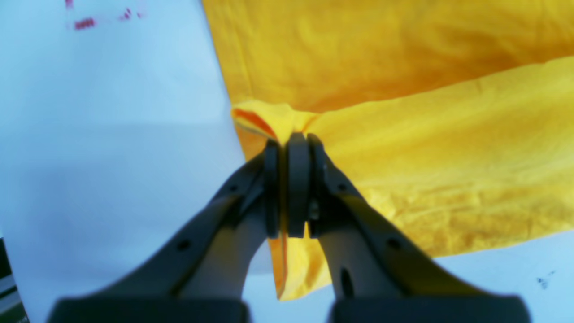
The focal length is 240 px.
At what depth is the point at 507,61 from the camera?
6.88 inches

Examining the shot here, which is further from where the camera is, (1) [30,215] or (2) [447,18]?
(1) [30,215]

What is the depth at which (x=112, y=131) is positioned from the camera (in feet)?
0.753

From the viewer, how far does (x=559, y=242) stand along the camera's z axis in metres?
0.179

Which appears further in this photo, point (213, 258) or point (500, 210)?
point (500, 210)

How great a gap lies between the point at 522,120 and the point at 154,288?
0.217 metres

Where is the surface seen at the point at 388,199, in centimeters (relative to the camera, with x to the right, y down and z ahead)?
(7.0, 2.6, 17.6)

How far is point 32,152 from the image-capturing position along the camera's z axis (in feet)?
0.814

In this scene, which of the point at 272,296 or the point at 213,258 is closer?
the point at 213,258

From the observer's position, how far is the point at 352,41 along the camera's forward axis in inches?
7.43

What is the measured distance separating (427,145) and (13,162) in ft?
1.315

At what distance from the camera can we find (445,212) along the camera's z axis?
0.567ft

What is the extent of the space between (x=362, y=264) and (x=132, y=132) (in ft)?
0.779

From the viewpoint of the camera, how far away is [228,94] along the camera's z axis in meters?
0.208

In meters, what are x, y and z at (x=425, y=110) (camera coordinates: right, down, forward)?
(0.091, -0.037, 0.166)

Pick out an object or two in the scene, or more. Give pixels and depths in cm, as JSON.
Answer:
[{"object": "T-shirt", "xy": [402, 134], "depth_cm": 16.8}]

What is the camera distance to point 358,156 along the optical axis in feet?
0.564

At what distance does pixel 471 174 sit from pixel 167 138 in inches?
9.70
